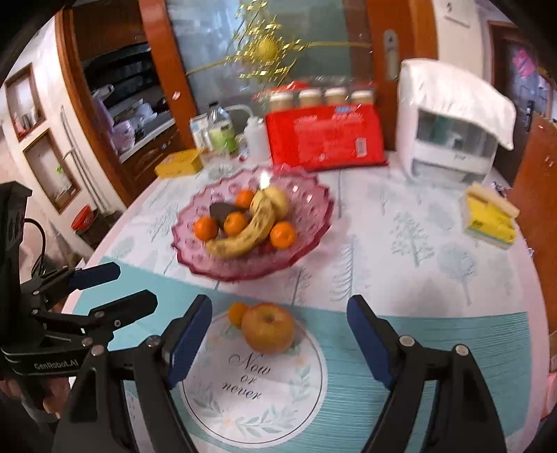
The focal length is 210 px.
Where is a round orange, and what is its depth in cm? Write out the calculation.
Position in the image: (283, 233)
Endpoints: (272, 245), (292, 225)
Size in the image = √((292 - 272)² + (245 - 225)²) = 28 px
Actual size ≈ 4.2 cm
Depth = focal length × actual size / size in the image = 210 × 4.2 / 28 = 31.5 cm
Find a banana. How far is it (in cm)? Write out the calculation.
Position in the image: (230, 247)
Endpoints: (216, 255), (274, 210)
Size in the image = √((274 - 216)² + (255 - 210)²) = 73 px
Actual size ≈ 11.4 cm
Depth = focal length × actual size / size in the image = 210 × 11.4 / 73 = 32.8 cm
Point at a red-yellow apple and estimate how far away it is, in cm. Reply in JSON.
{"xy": [267, 326], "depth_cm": 21.9}
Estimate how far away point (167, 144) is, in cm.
144.1
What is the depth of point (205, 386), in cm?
22.4
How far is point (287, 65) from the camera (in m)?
0.460
